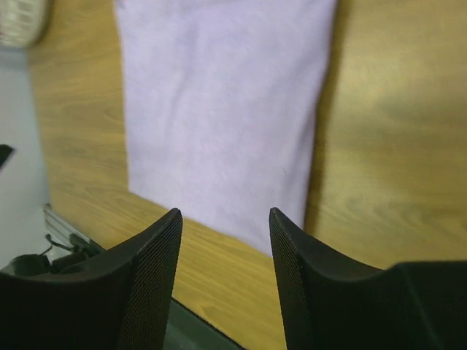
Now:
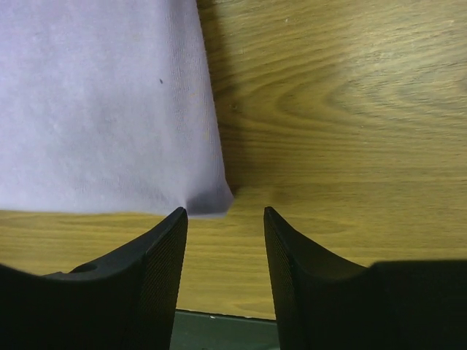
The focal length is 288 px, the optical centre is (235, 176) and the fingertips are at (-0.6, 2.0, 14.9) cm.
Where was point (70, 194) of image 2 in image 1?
[211, 215]
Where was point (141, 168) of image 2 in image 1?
[256, 213]
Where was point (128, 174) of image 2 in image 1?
[248, 215]
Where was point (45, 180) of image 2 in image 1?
[203, 202]
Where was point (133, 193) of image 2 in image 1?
[246, 227]
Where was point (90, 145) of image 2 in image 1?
[236, 192]
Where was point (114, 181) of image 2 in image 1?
[239, 216]
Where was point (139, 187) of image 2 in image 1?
[250, 224]
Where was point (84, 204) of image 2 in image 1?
[215, 223]
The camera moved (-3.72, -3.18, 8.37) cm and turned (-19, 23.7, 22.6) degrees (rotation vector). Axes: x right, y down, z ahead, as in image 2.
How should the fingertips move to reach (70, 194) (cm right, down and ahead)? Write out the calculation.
Same point in image 1: (211, 215)
Lens distortion: small
Corrected for the turn = (211, 215) rotated by (19, -23.7, -22.6) degrees = (81, 152)
Disparity in y = 152 - 194 = -42 px
Pixels from centre = 152 - 176 = -24 px
Depth = (focal length * move down - pixels from centre * move ahead) / disparity = (288 * (-3.18) - (-24) * 8.37) / (-42) = (-915.84 - (-200.88)) / (-42) = -714.96 / (-42) = 17.0 cm
Right of the camera: about -9.9 cm
Down from the camera: about 1.1 cm
Offset = (right, down, depth) - fingertips = (-9.9, 1.1, 17.0) - (-0.6, 2.0, 14.9) = (-9.3, -0.9, 2.1) cm
Between the fingers? no
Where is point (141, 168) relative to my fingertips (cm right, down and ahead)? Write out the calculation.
Same point in image 1: (256, 213)
Lens distortion: small
Corrected for the turn = (256, 213) rotated by (19, -23.7, -22.6) degrees = (128, 130)
Disparity in y = 130 - 168 = -38 px
Pixels from centre = 130 - 176 = -46 px
Depth = (focal length * move down - pixels from centre * move ahead) / disparity = (288 * (-3.18) - (-46) * 8.37) / (-38) = (-915.84 - (-385.02)) / (-38) = -530.82 / (-38) = 14.0 cm
Right of the camera = (x - centre x) * depth / focal length = (141 - 235) * 14.0 / 288 = -4.6 cm
Down from the camera = (y - centre y) * depth / focal length = (168 - 176) * 14.0 / 288 = -0.4 cm
Offset = (right, down, depth) - fingertips = (-4.6, -0.4, 14.0) - (-0.6, 2.0, 14.9) = (-4.0, -2.4, -0.9) cm
Between the fingers? no
